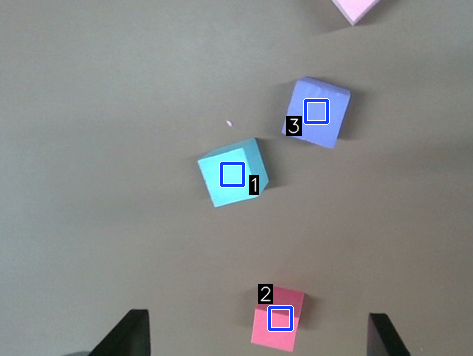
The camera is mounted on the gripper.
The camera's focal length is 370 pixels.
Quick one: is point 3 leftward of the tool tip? no
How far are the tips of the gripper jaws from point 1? 289 mm
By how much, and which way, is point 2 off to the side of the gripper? 6 mm right
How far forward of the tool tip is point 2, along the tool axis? 325 mm
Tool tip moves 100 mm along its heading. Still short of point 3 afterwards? yes
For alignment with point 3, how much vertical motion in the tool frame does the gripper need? 126 mm up
